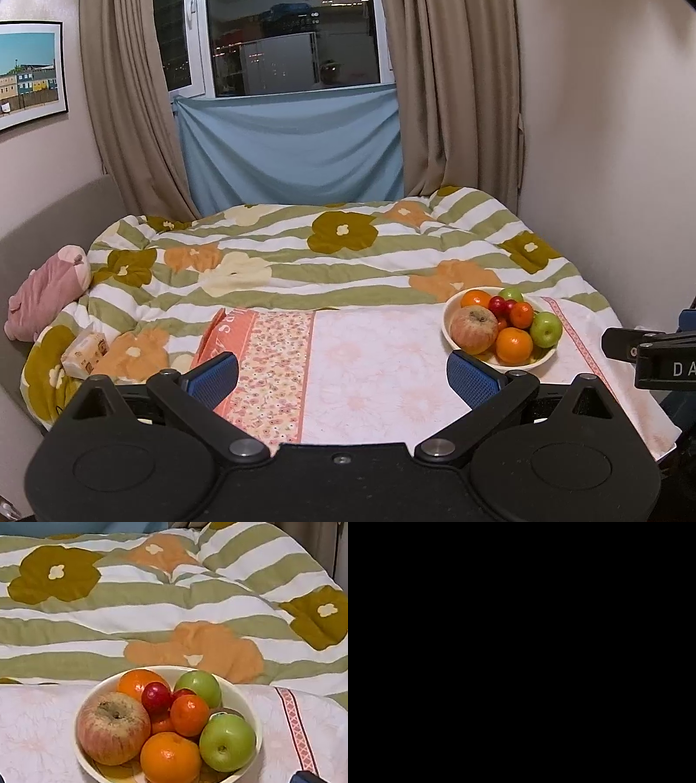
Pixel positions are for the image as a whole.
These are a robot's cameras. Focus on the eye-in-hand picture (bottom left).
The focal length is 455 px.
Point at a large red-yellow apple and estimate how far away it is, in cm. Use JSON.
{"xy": [113, 728], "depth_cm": 42.2}
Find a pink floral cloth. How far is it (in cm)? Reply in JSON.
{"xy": [28, 745], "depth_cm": 49.2}
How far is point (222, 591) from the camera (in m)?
1.057
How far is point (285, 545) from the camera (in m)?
1.206
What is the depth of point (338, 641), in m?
0.924
